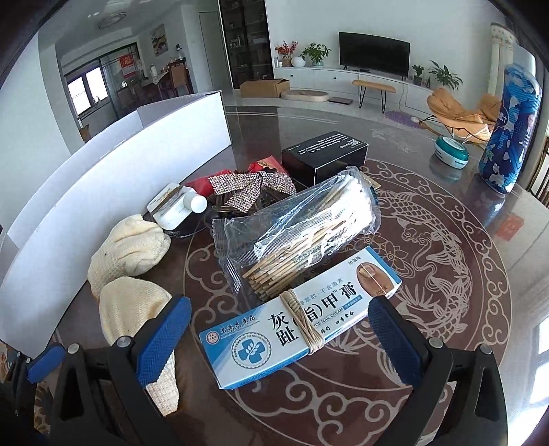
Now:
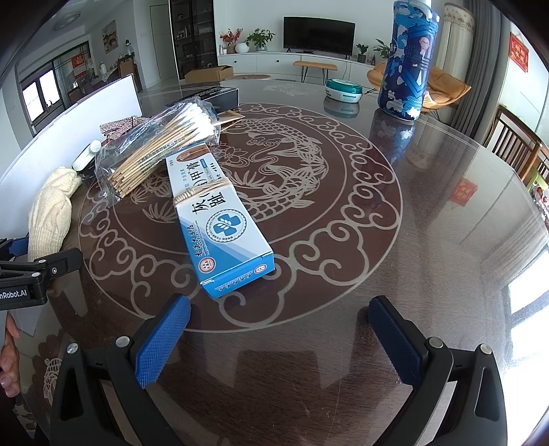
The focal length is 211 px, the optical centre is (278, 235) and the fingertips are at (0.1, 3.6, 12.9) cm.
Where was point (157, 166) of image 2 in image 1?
[315, 264]
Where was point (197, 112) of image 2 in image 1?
[357, 191]
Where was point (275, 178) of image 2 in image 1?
[440, 297]
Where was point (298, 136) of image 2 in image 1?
[442, 229]
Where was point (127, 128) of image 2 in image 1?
[256, 191]
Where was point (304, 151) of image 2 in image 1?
[452, 256]
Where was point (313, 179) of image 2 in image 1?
[464, 296]
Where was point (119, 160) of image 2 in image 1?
[263, 252]
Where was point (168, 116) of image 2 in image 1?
[325, 193]
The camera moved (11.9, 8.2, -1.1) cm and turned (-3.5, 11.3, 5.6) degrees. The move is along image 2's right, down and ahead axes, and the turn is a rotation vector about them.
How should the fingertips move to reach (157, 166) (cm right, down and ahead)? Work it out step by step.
Match in image 1: (315, 264)
Lens distortion: too large to triangulate
Depth: about 18.3 cm
Right of the camera: about -12.5 cm
Down from the camera: about -7.1 cm
Offset = (right, down, depth) - fingertips = (-12.5, -7.1, 18.3) - (0.1, 3.6, 12.9) = (-12.6, -10.7, 5.4) cm
Would the fingertips close on that exact spot? no
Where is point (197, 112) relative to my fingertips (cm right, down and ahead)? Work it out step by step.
Match in image 1: (357, 191)
Lens distortion: too large to triangulate
Depth: about 18.7 cm
Right of the camera: about -8.8 cm
Down from the camera: about -13.3 cm
Offset = (right, down, depth) - fingertips = (-8.8, -13.3, 18.7) - (0.1, 3.6, 12.9) = (-8.9, -16.9, 5.8) cm
Would the fingertips close on that exact spot? no
